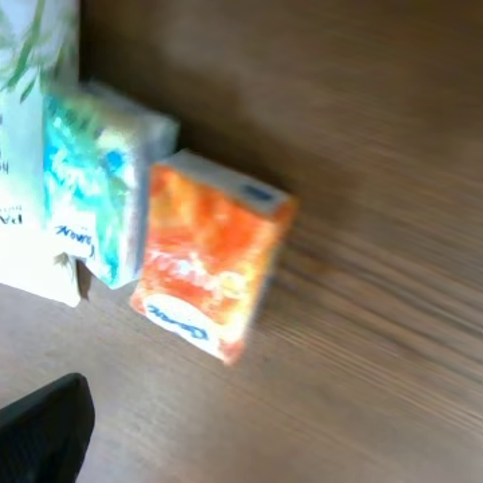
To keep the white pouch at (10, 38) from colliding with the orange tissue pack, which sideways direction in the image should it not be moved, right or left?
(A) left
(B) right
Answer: B
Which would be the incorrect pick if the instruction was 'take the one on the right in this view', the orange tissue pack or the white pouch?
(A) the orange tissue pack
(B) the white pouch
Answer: B
